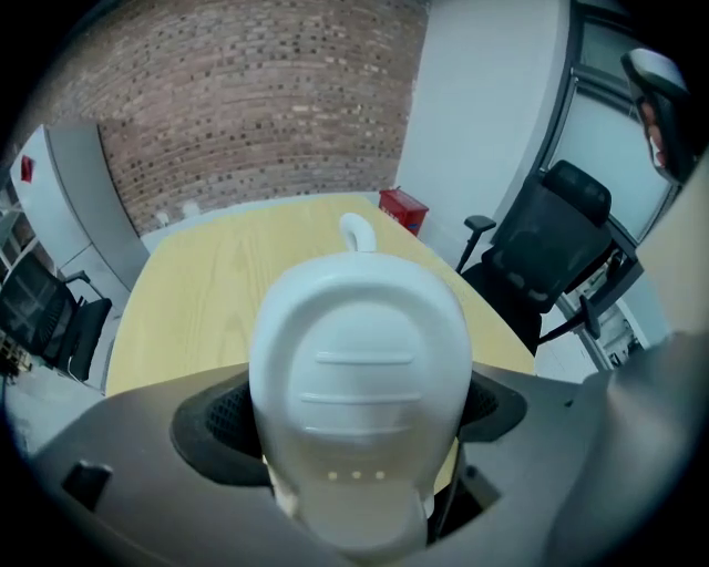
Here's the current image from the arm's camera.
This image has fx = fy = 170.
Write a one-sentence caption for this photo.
A gripper holds a white ridged object with small holes above a table in a room with black chairs.
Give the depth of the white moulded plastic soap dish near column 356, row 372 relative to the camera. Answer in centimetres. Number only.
7.1
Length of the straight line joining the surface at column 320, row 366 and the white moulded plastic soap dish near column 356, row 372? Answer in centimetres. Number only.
1.6
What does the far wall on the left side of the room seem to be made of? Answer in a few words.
Reddish-brown brick
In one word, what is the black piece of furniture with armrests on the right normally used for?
Sitting
